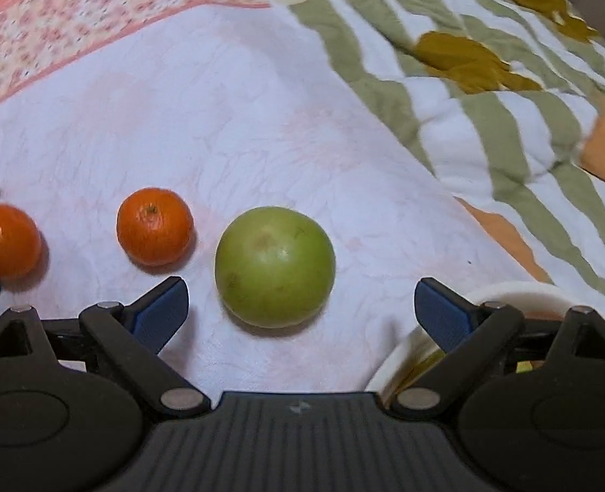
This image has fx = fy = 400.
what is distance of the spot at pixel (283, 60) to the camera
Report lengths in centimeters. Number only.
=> 25.9
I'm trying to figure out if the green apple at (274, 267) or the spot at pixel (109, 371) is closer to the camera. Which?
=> spot at pixel (109, 371)
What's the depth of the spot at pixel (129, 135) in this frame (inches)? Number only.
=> 8.2
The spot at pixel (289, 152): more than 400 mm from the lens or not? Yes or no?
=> No
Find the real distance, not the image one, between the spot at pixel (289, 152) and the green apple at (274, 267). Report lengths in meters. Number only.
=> 0.091
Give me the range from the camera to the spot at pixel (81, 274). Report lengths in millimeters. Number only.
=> 178
